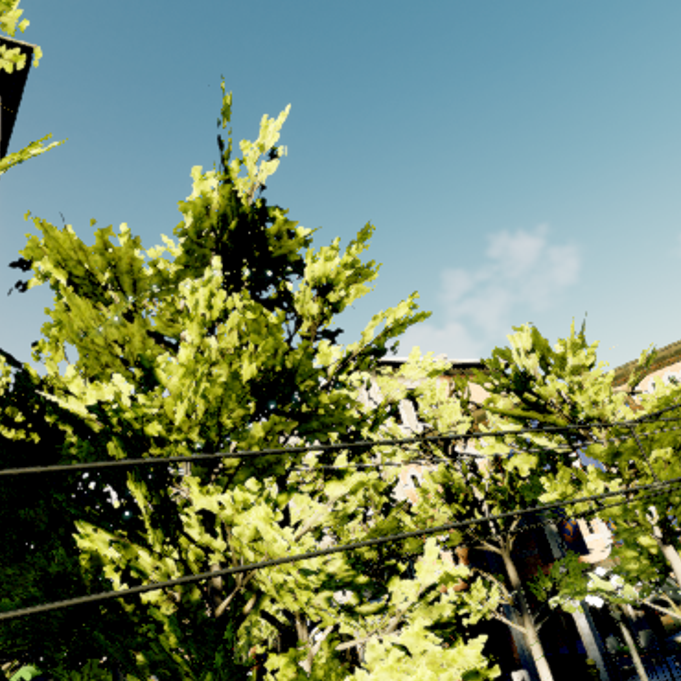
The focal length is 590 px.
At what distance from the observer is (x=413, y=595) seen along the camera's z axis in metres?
8.85

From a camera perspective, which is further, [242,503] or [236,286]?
[236,286]

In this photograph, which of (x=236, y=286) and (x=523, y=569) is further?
(x=523, y=569)

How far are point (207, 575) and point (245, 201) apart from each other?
7.02 m

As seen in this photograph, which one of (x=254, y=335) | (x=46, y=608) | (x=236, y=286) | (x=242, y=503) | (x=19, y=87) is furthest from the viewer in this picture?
(x=19, y=87)

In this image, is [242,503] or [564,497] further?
[564,497]

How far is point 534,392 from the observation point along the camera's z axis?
1730 centimetres

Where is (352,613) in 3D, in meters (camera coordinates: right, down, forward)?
(0.12, 3.83, 8.97)

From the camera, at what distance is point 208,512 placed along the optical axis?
7514 millimetres

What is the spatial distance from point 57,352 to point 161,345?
1612 mm

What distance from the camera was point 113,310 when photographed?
7263 millimetres

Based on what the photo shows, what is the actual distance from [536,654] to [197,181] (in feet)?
59.2

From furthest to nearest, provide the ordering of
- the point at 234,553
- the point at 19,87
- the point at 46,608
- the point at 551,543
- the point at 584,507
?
the point at 551,543 → the point at 584,507 → the point at 19,87 → the point at 234,553 → the point at 46,608

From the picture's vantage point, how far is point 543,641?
29.7 metres

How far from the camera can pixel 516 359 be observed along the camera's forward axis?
16.5 m

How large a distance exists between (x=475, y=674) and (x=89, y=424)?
566cm

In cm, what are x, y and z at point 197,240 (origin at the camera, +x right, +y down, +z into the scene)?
(-202, -143, 801)

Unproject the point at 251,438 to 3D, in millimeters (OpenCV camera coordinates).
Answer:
(-1078, 1114, 7042)

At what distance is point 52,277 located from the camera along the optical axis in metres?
7.56

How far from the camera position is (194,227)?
787 cm

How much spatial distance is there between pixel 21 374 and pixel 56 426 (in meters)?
4.46

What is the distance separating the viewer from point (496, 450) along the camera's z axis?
16.8 metres

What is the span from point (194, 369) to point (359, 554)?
1796 cm
